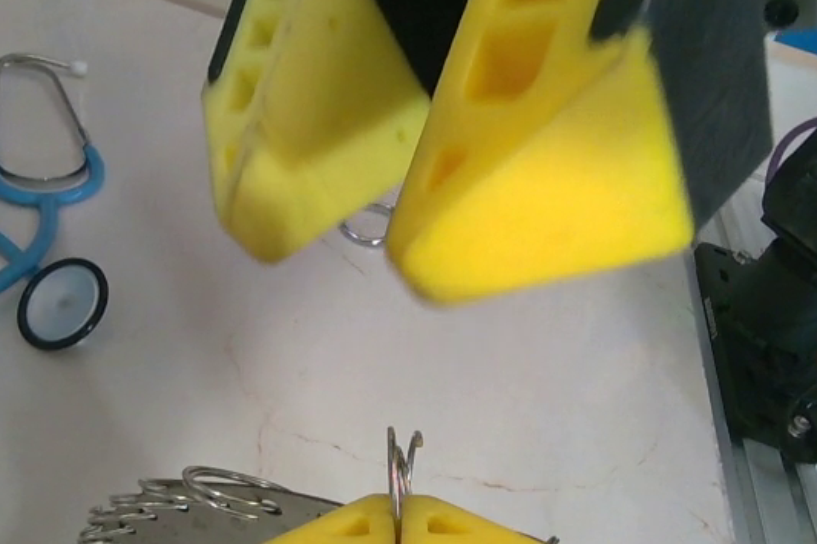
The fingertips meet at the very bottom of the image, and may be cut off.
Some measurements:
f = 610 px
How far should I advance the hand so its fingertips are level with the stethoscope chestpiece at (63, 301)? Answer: 19.0 cm
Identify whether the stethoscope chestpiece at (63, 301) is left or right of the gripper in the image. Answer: left
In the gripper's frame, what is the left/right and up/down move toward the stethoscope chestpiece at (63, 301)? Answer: left by 16.0 cm, down by 5.2 cm
